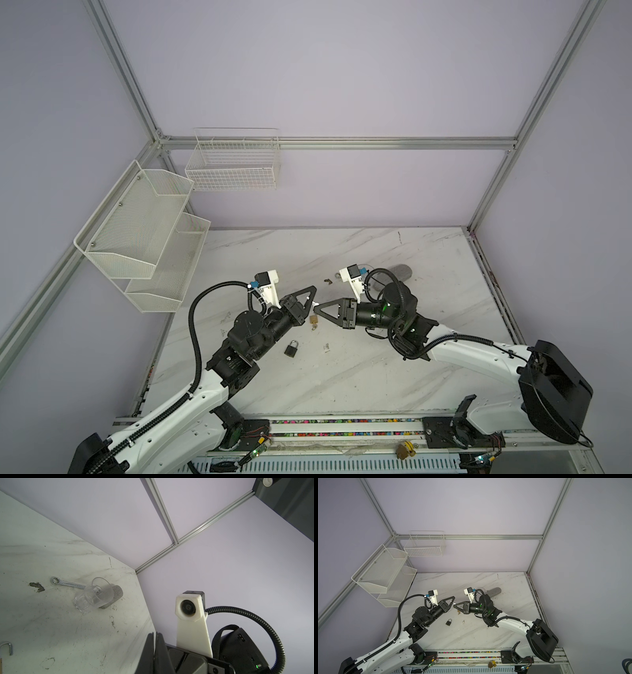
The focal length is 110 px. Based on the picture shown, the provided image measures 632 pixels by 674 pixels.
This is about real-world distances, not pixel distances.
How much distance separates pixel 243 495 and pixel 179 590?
71.2cm

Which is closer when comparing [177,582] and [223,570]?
[223,570]

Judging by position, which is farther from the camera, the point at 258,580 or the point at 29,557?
the point at 258,580

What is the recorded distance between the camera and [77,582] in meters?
0.395

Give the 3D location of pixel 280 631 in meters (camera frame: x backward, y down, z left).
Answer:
(-0.558, 0.249, -0.596)

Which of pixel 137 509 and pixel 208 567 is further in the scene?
pixel 208 567

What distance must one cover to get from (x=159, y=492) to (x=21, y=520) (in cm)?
48.7

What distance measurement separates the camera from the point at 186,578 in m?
0.797

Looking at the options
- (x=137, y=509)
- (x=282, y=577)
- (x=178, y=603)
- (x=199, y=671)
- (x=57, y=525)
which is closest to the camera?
(x=199, y=671)

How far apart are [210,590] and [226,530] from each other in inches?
15.33

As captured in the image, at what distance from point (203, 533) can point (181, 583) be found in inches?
14.33

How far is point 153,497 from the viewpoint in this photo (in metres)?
0.514

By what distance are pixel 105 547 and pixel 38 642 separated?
49.9 cm

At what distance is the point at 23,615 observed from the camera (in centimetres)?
23.9

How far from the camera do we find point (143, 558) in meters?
0.873

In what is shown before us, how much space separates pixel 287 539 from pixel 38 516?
1.132 m

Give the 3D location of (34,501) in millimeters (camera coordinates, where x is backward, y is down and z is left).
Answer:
(-381, -236, 414)

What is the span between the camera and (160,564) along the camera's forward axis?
0.900 metres

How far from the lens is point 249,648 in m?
0.176

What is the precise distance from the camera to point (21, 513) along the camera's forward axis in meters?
0.338

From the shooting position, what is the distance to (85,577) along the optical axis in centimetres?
43.6

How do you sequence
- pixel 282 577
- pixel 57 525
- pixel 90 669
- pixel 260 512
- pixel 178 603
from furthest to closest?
pixel 260 512, pixel 282 577, pixel 57 525, pixel 90 669, pixel 178 603

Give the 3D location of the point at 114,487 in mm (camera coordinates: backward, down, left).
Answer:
(-440, -321, 165)
